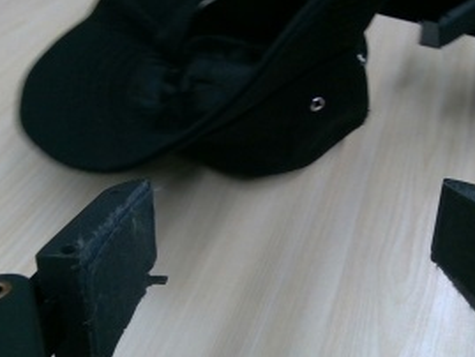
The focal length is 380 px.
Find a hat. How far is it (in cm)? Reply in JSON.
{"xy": [191, 68], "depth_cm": 34.1}
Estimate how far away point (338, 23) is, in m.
0.166
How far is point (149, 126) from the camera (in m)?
0.293
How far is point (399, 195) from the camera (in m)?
0.281
